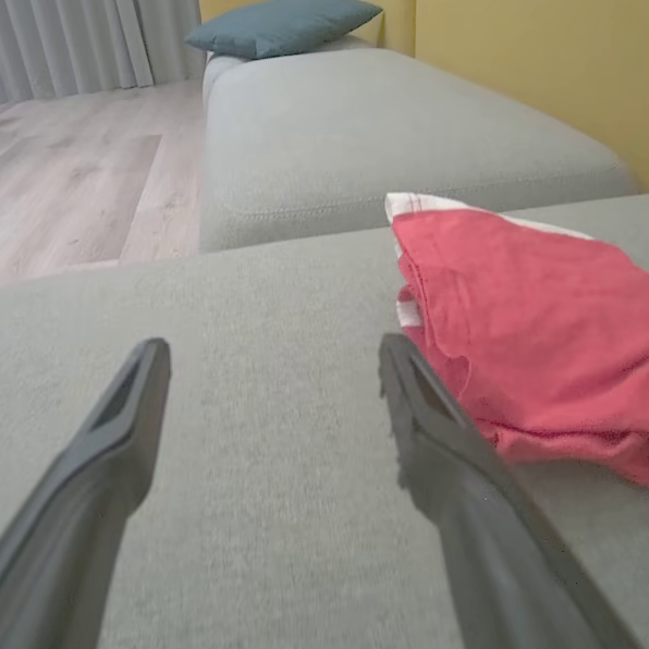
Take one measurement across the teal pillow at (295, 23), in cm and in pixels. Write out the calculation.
True size ≈ 64.8 cm
Edge pixels: (186, 41), (382, 9)
Size in pixels = √((382 − 186)² + (41 − 9)²) = 199 px
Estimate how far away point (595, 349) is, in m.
0.237
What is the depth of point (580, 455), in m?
0.209
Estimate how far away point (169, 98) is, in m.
3.054
